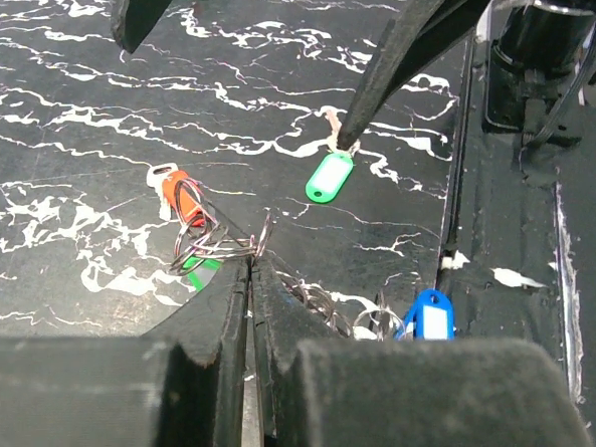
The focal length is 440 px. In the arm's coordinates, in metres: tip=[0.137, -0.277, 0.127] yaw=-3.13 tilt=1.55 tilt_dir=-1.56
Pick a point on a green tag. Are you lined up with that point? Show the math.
Green tag: at (331, 175)
Where the gripper would land, going straight down: (262, 371)
Error right in the picture ≈ 0.051 m
Error up in the picture ≈ 0.138 m
Picture right, in the arm's axes = (cos(yaw), sin(yaw)) = (cos(-3.13), sin(-3.13)) = (-1.000, -0.012)
Picture up, in the arm's axes = (-sin(yaw), cos(yaw)) = (0.012, -1.000)
Move = error right * picture right + error up * picture up = 0.051 * (-1.000, -0.012) + 0.138 * (0.012, -1.000) = (-0.049, -0.139) m
Goal = tip + move = (0.137, -0.277) + (-0.049, -0.139) = (0.088, -0.416) m
Length of the move = sqrt((-0.049)^2 + (-0.139)^2) = 0.147 m
Lined up (within 0.02 m)? 0.147 >= 0.02, so no
